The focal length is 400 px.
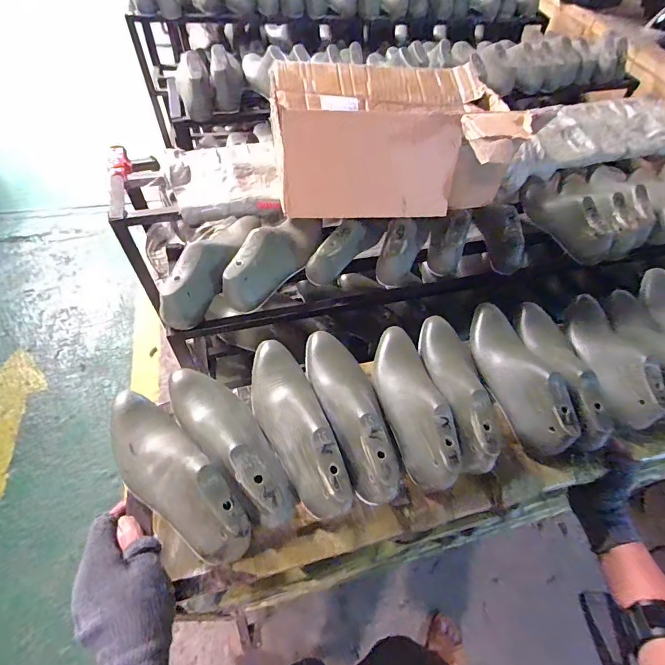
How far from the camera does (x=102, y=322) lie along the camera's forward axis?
5.969 feet

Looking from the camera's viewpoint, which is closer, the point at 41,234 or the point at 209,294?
the point at 209,294

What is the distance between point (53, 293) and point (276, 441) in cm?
194.5

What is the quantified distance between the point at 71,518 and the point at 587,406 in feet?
5.19

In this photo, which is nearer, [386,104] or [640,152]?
[386,104]

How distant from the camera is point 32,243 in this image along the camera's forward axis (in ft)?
6.87

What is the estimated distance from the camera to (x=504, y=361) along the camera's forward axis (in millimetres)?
553

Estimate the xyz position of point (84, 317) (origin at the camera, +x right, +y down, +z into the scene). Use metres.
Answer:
(-1.148, -0.071, 1.837)

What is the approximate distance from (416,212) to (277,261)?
255 millimetres

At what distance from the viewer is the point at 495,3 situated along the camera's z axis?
144.8 cm

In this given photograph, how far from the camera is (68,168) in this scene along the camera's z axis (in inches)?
90.55

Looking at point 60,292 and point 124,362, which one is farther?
point 60,292

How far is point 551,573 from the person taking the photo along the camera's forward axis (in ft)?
4.42

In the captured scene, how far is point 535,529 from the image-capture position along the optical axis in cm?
138.4

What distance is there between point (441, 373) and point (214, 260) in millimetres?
408

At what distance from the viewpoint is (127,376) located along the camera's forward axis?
1676 mm

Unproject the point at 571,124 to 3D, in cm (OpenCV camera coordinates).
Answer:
(59.9, -52.2, 99.7)

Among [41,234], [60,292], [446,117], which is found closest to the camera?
[446,117]

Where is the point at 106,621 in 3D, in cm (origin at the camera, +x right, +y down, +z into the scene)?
(-20.3, 26.1, 35.9)

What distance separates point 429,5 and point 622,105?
74.9cm

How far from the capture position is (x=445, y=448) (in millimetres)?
448

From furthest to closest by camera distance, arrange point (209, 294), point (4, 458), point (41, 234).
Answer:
point (41, 234) > point (4, 458) > point (209, 294)

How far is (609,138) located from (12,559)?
211.7 centimetres
